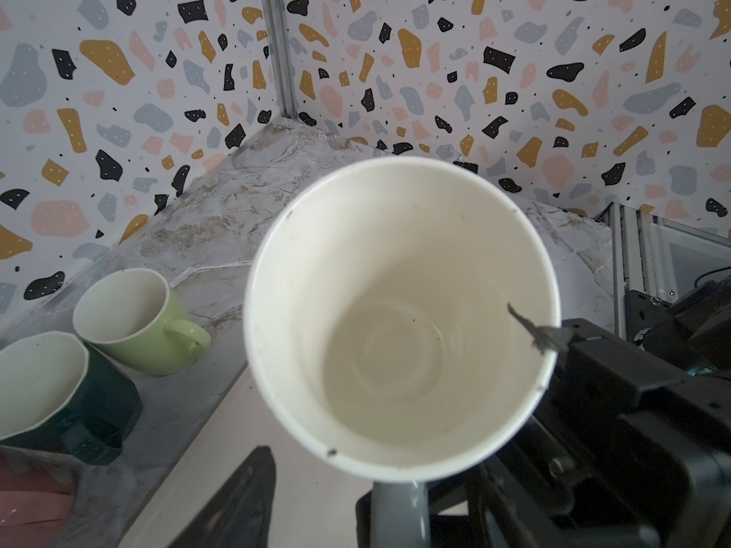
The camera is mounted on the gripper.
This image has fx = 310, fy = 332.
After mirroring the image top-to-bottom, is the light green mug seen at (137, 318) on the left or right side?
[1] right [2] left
[2]
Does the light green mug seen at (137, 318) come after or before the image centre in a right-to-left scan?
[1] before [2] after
[2]
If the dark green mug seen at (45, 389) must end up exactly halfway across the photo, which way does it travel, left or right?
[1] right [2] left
[1]
